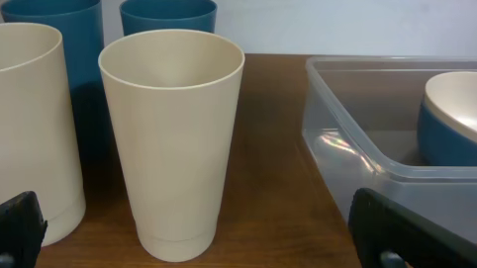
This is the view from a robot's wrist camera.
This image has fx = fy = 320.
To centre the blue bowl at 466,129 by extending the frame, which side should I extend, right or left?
Right
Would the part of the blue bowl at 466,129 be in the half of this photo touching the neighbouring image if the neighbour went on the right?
Yes
